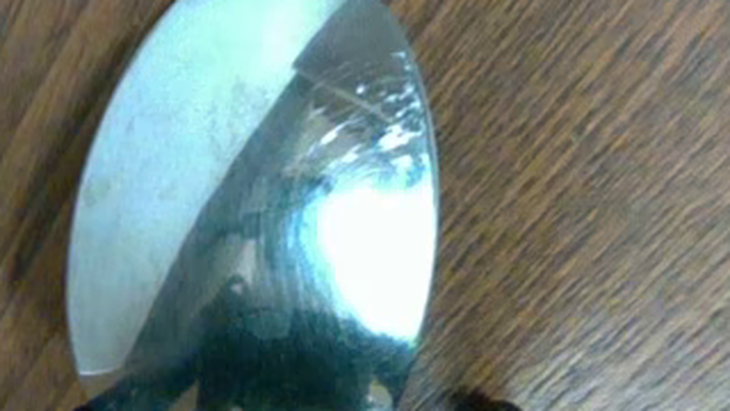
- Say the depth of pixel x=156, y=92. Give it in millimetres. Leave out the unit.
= 83
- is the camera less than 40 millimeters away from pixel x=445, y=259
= No.
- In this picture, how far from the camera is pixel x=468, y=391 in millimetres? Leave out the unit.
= 100
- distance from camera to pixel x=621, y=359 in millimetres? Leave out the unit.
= 95
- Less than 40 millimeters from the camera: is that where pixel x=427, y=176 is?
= No.
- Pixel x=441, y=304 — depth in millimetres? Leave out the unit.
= 96
